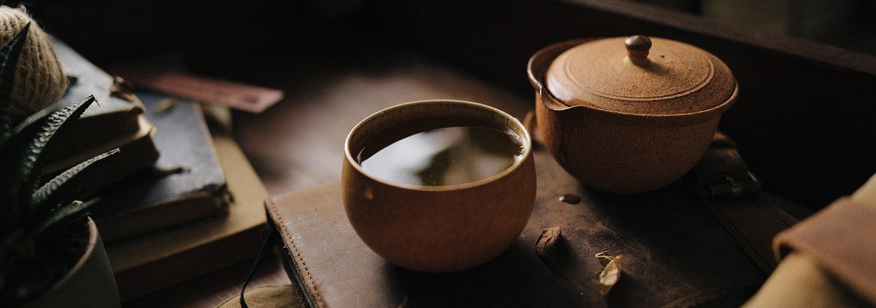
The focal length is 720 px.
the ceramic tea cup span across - 7.8 cm
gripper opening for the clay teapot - 9.1 cm
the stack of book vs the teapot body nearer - the teapot body
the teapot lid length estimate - 8.9 cm
